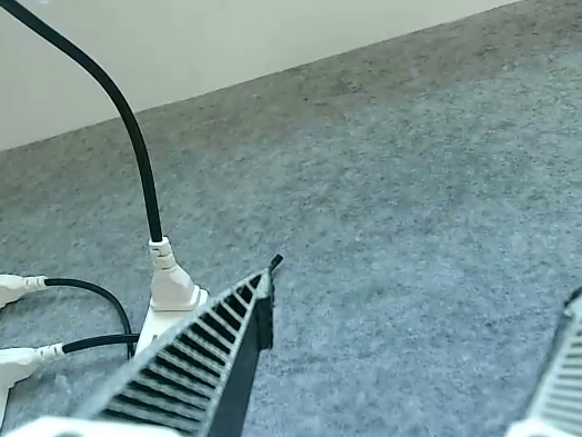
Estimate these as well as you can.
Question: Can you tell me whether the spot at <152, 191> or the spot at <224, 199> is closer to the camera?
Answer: The spot at <152, 191>

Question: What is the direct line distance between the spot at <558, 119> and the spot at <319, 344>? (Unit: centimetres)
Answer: About 19.8 cm

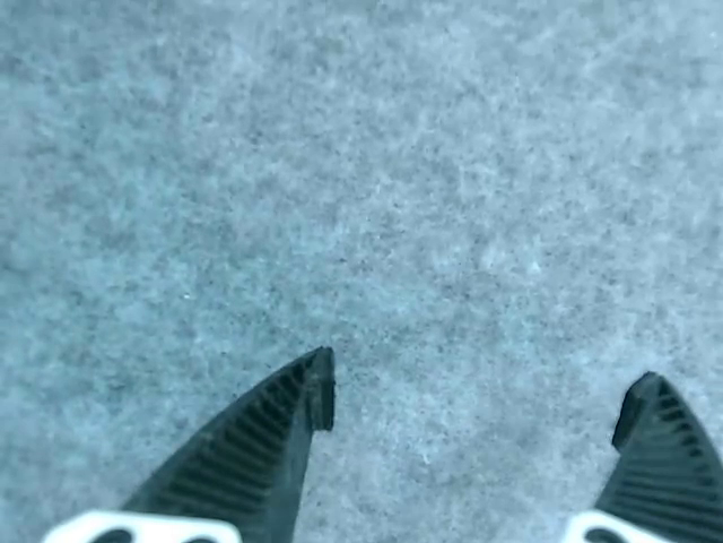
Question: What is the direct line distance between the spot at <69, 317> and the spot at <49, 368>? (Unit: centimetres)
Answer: About 1.3 cm

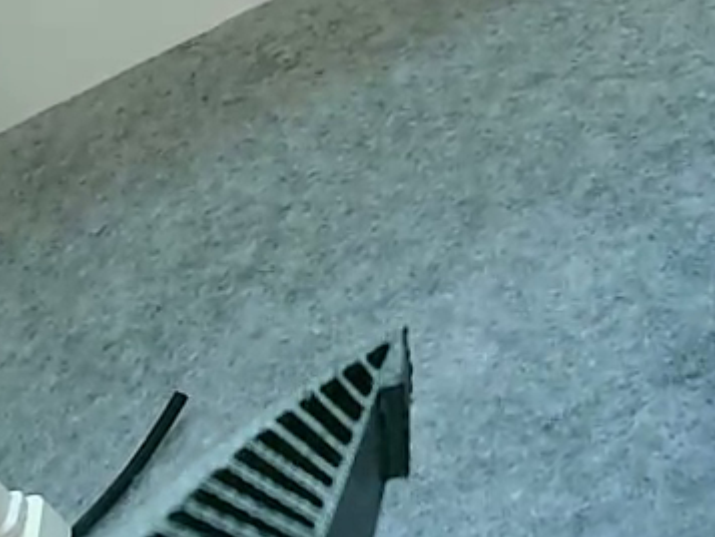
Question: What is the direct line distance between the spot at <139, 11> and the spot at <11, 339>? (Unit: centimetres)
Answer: About 17.7 cm

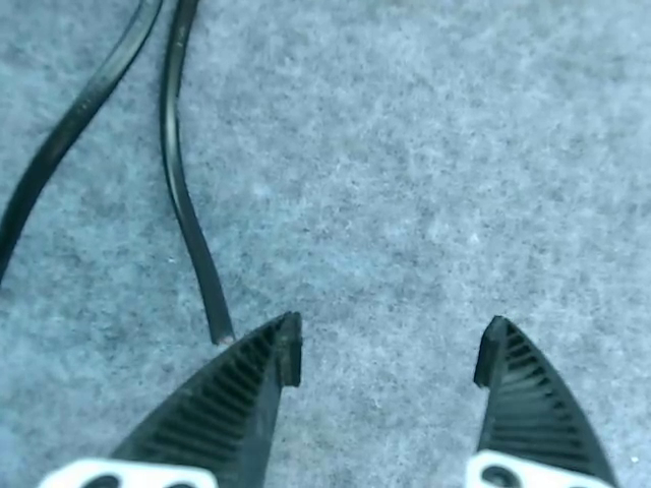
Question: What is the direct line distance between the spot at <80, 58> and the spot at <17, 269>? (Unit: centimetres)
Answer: About 6.2 cm

